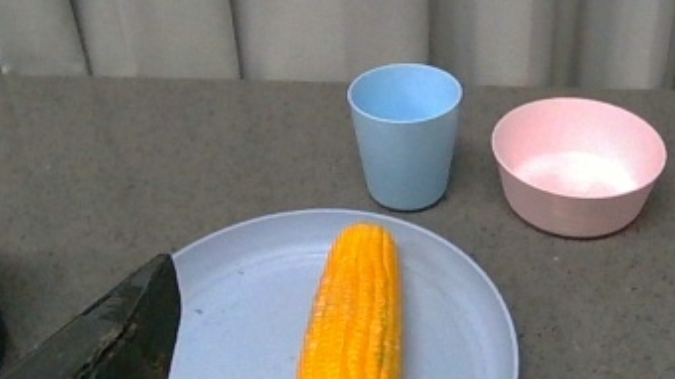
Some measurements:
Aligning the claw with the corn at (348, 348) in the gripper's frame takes 45 millimeters left and 230 millimeters down.
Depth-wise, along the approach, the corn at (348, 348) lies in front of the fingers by 196 millimeters.
